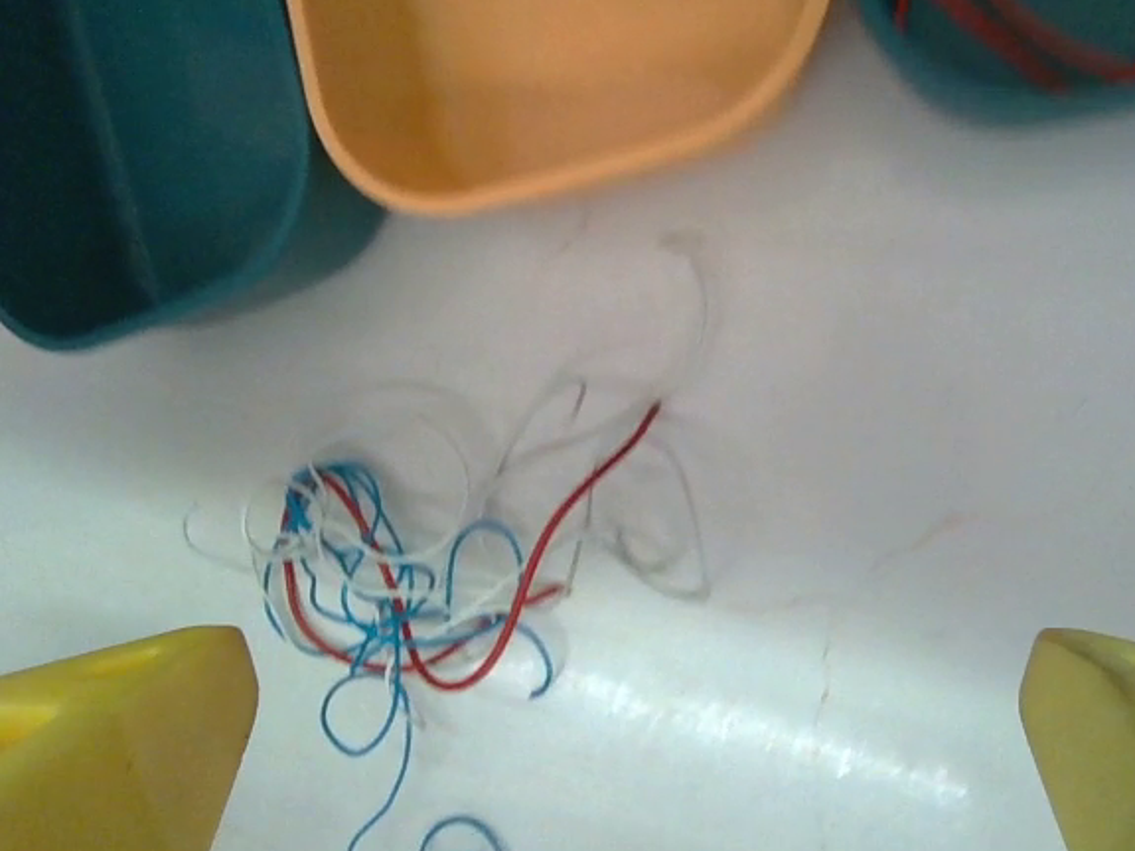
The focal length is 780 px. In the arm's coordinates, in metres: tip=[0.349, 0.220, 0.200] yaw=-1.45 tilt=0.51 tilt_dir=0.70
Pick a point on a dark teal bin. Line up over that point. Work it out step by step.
Dark teal bin: at (172, 192)
Spot straight below the gripper: (790, 465)
Error right in the picture ≈ -0.269 m
Error up in the picture ≈ 0.108 m
Picture right, in the arm's axes = (cos(yaw), sin(yaw)) = (cos(-1.45), sin(-1.45)) = (0.121, -0.993)
Picture up, in the arm's axes = (-sin(yaw), cos(yaw)) = (0.993, 0.121)
Move = error right * picture right + error up * picture up = -0.269 * (0.121, -0.993) + 0.108 * (0.993, 0.121) = (0.075, 0.280) m
New position = tip + move = (0.349, 0.220) + (0.075, 0.280) = (0.424, 0.500) m
Distance to move = sqrt(0.075^2 + 0.280^2) = 0.290 m
Already lined up (within 0.02 m)? 0.290 >= 0.02, so no
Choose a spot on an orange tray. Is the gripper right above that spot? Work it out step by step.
Orange tray: at (494, 60)
Spot straight below the gripper: (790, 465)
Error right in the picture ≈ -0.110 m
Error up in the picture ≈ 0.147 m
Picture right, in the arm's axes = (cos(yaw), sin(yaw)) = (cos(-1.45), sin(-1.45)) = (0.121, -0.993)
Picture up, in the arm's axes = (-sin(yaw), cos(yaw)) = (0.993, 0.121)
Move = error right * picture right + error up * picture up = -0.110 * (0.121, -0.993) + 0.147 * (0.993, 0.121) = (0.133, 0.127) m
New position = tip + move = (0.349, 0.220) + (0.133, 0.127) = (0.482, 0.347) m
Distance to move = sqrt(0.133^2 + 0.127^2) = 0.184 m
Lined up (within 0.02 m)? 0.184 >= 0.02, so no
